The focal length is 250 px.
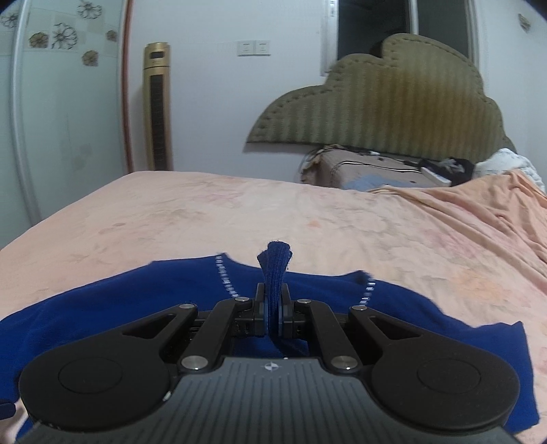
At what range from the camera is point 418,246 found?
0.38 m

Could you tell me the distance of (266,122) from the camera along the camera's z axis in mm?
1247

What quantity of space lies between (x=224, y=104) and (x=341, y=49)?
73.4 cm

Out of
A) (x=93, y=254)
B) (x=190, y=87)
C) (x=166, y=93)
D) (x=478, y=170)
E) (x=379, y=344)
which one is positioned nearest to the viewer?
(x=379, y=344)

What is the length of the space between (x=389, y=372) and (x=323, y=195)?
530 mm

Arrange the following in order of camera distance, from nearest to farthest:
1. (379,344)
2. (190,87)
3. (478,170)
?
1. (379,344)
2. (478,170)
3. (190,87)

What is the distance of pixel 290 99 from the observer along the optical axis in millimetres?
1190

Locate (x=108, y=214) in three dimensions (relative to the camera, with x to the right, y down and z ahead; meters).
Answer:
(-0.321, -0.029, 0.434)

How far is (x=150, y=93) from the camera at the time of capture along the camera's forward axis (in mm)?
961

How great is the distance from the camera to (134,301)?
0.800 feet

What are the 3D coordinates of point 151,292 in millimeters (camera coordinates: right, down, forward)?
(-133, 71, 260)

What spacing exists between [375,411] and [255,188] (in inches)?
21.94

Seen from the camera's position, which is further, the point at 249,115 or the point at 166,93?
the point at 249,115

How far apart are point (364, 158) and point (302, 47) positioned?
689 millimetres

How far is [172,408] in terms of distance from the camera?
40 mm

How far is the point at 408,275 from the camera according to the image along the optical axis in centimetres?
30.9

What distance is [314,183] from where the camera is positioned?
48.88 inches

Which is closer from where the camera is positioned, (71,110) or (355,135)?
(71,110)

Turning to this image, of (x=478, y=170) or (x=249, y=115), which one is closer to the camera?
(x=478, y=170)

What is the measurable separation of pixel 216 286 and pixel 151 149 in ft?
3.44

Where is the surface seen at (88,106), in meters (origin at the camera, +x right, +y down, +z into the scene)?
(-0.871, -0.587, 0.889)

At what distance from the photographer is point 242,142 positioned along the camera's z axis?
1.33 m

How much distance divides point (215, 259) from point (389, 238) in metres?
0.29
